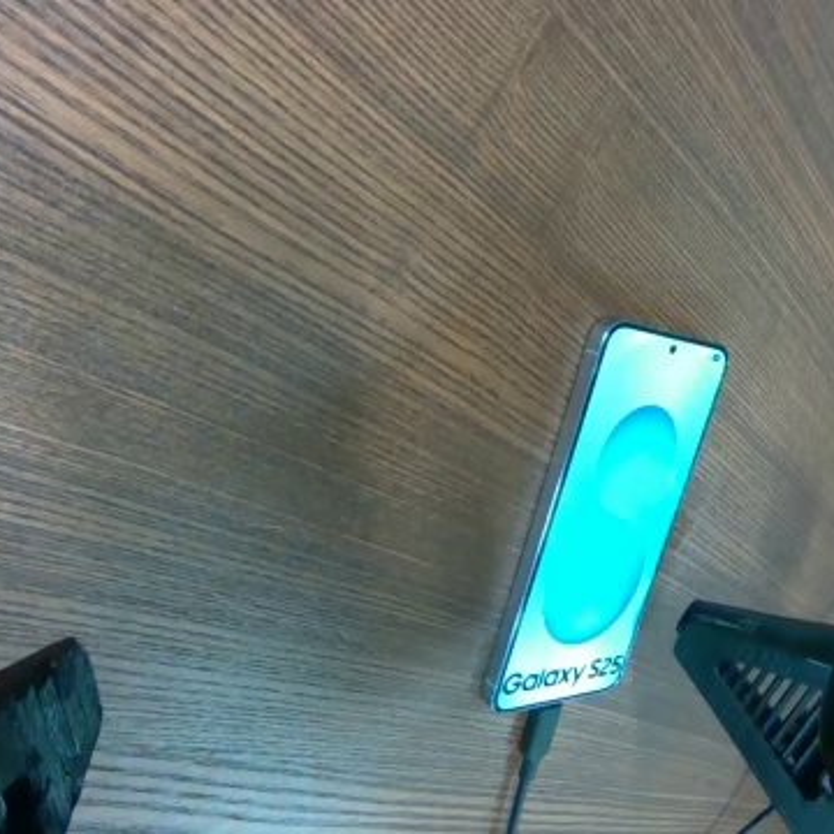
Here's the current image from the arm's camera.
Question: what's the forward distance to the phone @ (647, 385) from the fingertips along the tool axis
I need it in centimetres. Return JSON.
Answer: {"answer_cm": 17}

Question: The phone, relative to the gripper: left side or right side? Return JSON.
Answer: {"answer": "right"}

